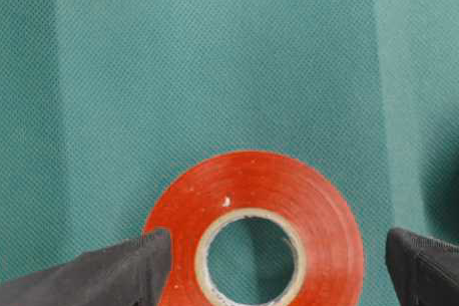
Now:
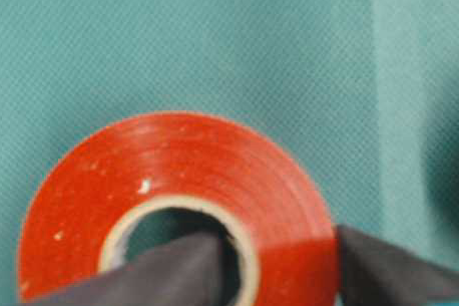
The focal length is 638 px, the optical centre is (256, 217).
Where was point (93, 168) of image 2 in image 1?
[191, 190]
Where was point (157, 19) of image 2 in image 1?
[230, 90]
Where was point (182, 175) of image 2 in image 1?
[253, 193]
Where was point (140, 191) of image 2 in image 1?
[224, 205]
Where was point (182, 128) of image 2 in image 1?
[253, 161]
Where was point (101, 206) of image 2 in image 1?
[197, 216]
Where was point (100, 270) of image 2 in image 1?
[196, 261]
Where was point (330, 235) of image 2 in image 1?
[356, 233]
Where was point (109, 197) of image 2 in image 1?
[202, 210]
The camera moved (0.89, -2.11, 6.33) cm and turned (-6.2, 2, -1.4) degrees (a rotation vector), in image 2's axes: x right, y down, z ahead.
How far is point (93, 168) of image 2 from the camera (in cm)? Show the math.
Same point in image 1: (191, 190)
Lens distortion: small
Without the rotation = (191, 190) rotated by (6.2, -2, 1.4) degrees = (169, 118)
Parallax in x = 169 - 93 = 76 px
Pixels from centre = 169 - 256 = -87 px
Depth = (focal length * move right - pixels from centre * move ahead) / parallax = (638 * 0.89 - (-87) * 6.33) / 76 = (567.82 - (-550.71)) / 76 = 1118.53 / 76 = 14.7 cm
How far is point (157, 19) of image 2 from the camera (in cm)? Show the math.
Same point in image 1: (230, 90)
Lens distortion: small
Without the rotation = (230, 90) rotated by (6.2, -2, 1.4) degrees = (211, 15)
Parallax in x = 211 - 157 = 54 px
Pixels from centre = 211 - 256 = -45 px
Depth = (focal length * move right - pixels from centre * move ahead) / parallax = (638 * 0.89 - (-45) * 6.33) / 54 = (567.82 - (-284.85)) / 54 = 852.67 / 54 = 15.8 cm
